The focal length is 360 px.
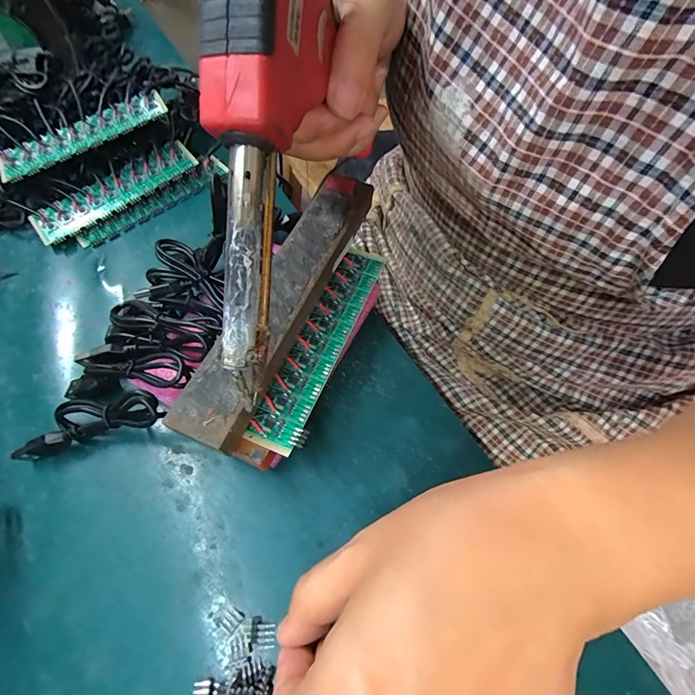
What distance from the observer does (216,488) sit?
0.20 m

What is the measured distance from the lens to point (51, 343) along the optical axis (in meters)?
0.26

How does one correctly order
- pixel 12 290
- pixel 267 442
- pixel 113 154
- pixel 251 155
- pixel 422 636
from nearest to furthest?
1. pixel 422 636
2. pixel 251 155
3. pixel 267 442
4. pixel 12 290
5. pixel 113 154

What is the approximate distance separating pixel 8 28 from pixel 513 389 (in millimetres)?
574

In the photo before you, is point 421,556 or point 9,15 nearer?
point 421,556

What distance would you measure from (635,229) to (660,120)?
4.4cm

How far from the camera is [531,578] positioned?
11.3 cm

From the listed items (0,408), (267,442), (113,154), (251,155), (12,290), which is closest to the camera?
(251,155)

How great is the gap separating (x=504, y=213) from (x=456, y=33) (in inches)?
3.49

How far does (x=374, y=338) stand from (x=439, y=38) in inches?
6.37

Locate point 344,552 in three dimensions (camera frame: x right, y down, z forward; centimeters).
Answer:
(-0.1, 8.2, 14.5)

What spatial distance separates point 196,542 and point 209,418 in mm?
73

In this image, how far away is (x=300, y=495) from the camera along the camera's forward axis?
7.90 inches

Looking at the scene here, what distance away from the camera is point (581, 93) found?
14.2cm

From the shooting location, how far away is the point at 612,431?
0.28 metres

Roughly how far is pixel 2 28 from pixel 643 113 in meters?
0.52

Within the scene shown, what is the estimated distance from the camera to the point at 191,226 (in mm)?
316

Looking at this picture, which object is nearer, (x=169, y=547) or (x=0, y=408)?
(x=169, y=547)

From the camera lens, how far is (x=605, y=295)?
0.807 ft

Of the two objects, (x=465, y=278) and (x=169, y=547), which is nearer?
(x=169, y=547)

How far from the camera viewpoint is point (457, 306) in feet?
1.01

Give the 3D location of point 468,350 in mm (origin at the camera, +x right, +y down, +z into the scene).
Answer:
(104, 2, 313)

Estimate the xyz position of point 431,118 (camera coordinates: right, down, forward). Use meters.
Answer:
(0.047, -0.128, 0.203)
